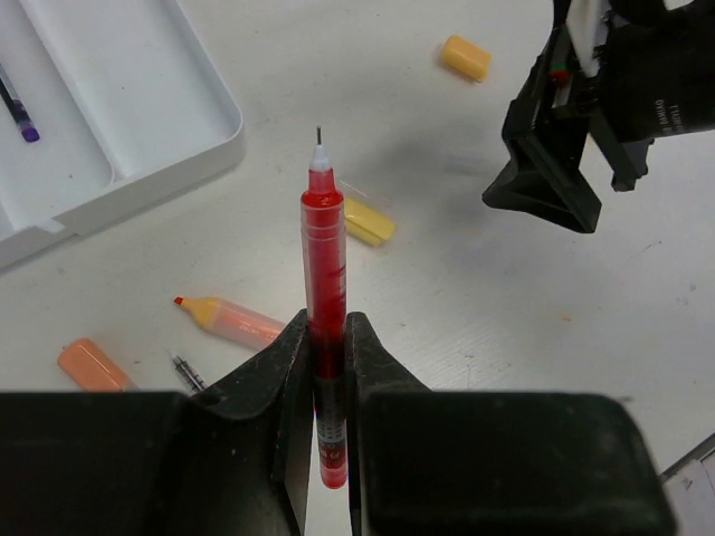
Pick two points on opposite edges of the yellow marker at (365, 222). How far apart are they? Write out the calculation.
Physical size ~ 2.3 cm
Opposite edges: (358, 237), (372, 209)
Apparent size = sqrt((372 - 358)**2 + (237 - 209)**2) = 31 px
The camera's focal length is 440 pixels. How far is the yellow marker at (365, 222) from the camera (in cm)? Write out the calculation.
Depth = focal length * physical size / apparent size = 440 * 2.3 / 31 = 32.6 cm
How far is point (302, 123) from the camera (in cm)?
34.4
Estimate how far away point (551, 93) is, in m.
0.205
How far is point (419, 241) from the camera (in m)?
0.343
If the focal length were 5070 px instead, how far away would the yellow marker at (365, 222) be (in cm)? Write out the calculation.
Depth = focal length * physical size / apparent size = 5070 * 2.3 / 31 = 376.2 cm
